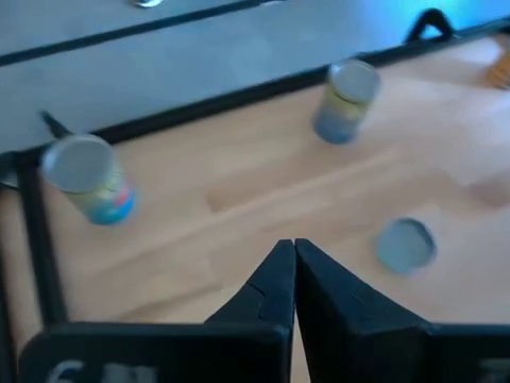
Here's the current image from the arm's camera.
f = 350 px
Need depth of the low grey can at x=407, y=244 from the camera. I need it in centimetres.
42.5 cm
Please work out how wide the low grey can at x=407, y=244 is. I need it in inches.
2.9 in
